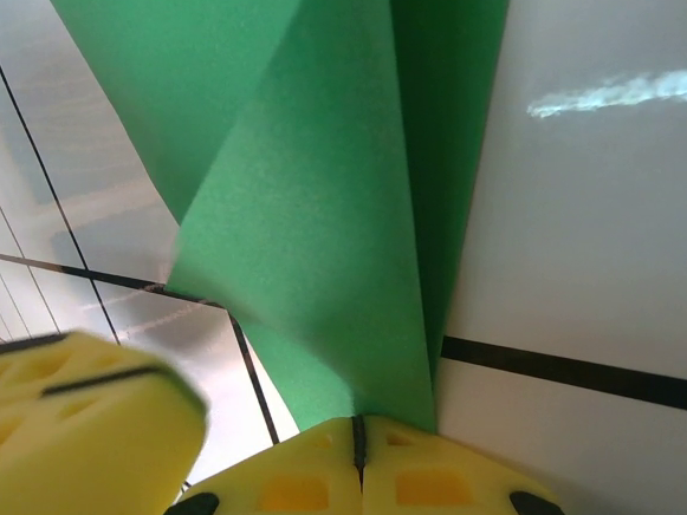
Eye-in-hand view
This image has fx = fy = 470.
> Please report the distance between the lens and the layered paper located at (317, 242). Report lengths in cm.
It's roughly 7 cm from the lens.
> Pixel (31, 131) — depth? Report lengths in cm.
It's about 16 cm away.
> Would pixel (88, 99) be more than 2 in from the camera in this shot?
yes
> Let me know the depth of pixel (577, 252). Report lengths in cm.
Maybe 5 cm.
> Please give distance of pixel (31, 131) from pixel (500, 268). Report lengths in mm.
About 172 mm apart.
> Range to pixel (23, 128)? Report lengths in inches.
Estimated at 7 in.
